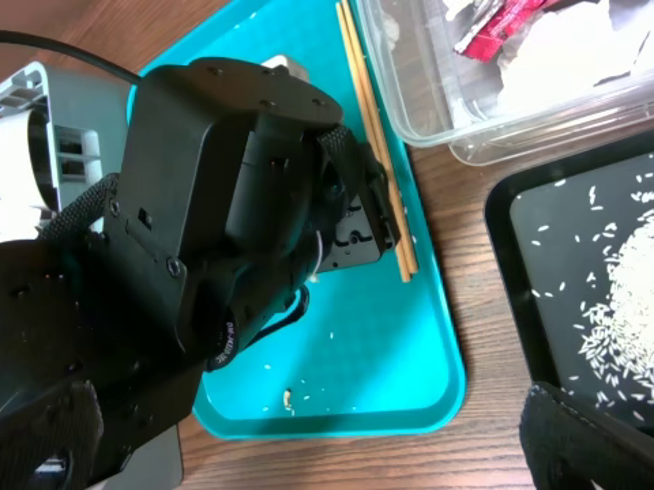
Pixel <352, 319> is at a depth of 0.385m.
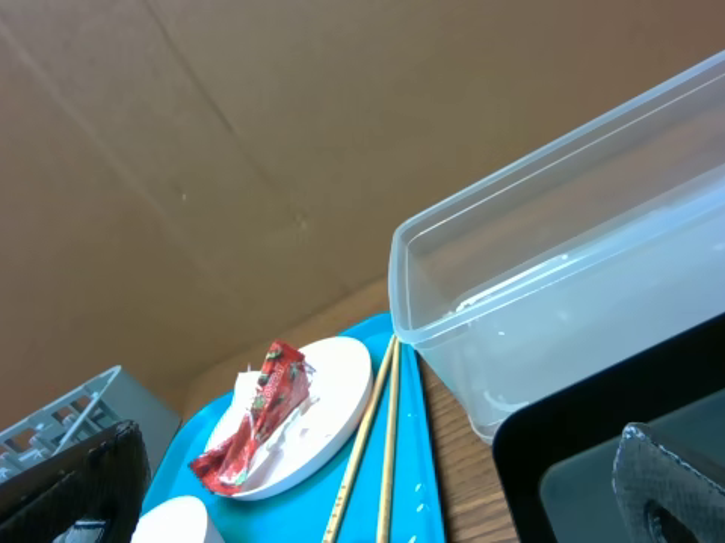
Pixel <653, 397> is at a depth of 0.264m.
